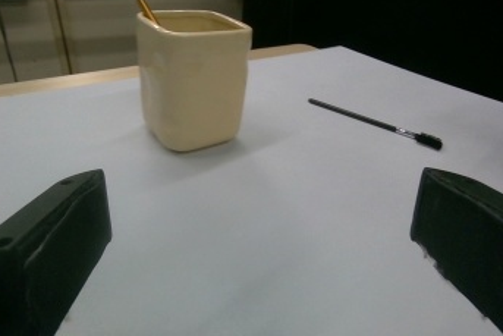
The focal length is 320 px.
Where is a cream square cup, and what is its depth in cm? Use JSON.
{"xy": [193, 79], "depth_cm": 25.4}
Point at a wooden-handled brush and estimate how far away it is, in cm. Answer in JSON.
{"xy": [140, 3], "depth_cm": 27.1}
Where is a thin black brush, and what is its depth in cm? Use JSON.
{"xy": [374, 123], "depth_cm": 38.4}
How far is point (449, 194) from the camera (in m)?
0.077
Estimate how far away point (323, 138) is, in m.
0.348
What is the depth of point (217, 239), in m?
0.220
